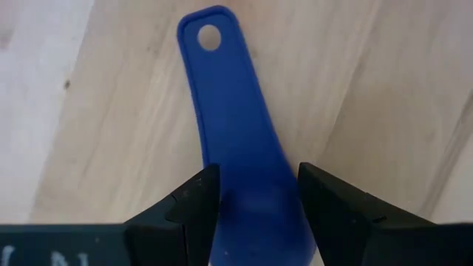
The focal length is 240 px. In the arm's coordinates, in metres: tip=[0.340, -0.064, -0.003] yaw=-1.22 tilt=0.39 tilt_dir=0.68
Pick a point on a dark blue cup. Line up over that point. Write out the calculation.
Dark blue cup: pixel (244, 170)
Spot straight below the gripper: (260, 177)
Offset right in the picture ≈ -0.007 m
Offset up in the picture ≈ 0.004 m
Picture right, in the arm's axes = (cos(yaw), sin(yaw)) = (cos(-1.22), sin(-1.22)) = (0.344, -0.939)
Picture up, in the arm's axes = (-sin(yaw), cos(yaw)) = (0.939, 0.344)
Move = offset right × picture right + offset up × picture up = -0.007 × (0.344, -0.939) + 0.004 × (0.939, 0.344) = (0.001, 0.008) m
Target = tip + move = (0.340, -0.064) + (0.001, 0.008) = (0.341, -0.056) m
Distance to move = √(0.001² + 0.008²) = 0.008 m
Already lined up (within 0.02 m)? 0.008 < 0.02, so yes
